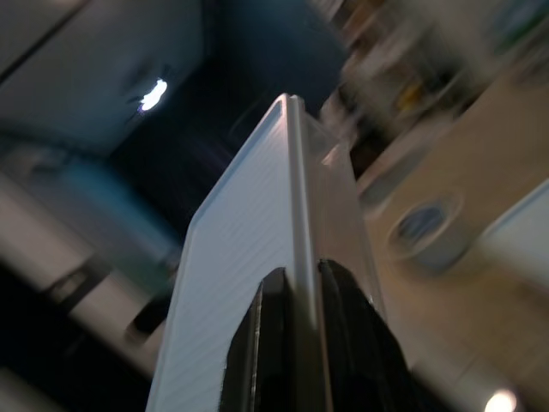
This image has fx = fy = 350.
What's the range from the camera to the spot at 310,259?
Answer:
111 mm
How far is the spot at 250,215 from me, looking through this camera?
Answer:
190 mm
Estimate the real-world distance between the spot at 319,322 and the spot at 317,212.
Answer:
50 mm
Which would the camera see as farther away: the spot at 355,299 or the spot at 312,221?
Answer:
The spot at 312,221
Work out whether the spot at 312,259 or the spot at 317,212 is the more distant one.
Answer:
The spot at 317,212
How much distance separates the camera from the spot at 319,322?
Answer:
92 mm
